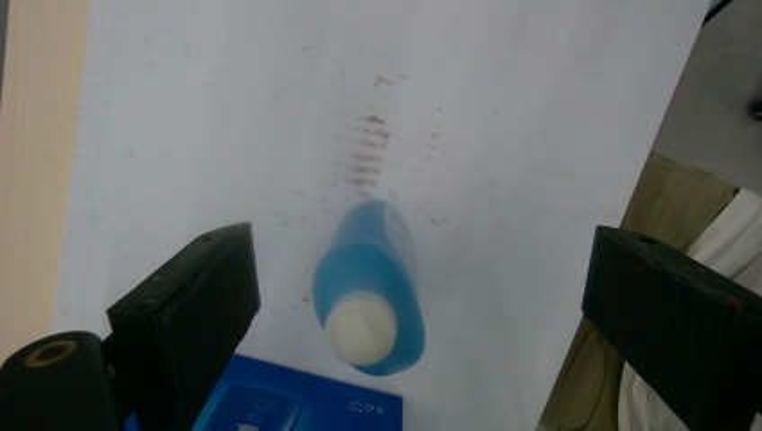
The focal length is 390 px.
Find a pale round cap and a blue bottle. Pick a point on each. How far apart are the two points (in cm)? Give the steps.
Pale round cap: pixel (360, 324), depth ~ 17.0 cm
Blue bottle: pixel (363, 291), depth ~ 18.4 cm
Difference in the image plane ~ 1.1 cm
Depth difference = 18.4 - 17.0 = 1.4 cm
Distance = sqrt(difference in the image plane**2 + depth difference**2) = sqrt(1.1**2 + 1.4**2) = 1.8 cm
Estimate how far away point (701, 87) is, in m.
0.894
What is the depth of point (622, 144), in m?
0.338
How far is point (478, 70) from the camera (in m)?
0.334
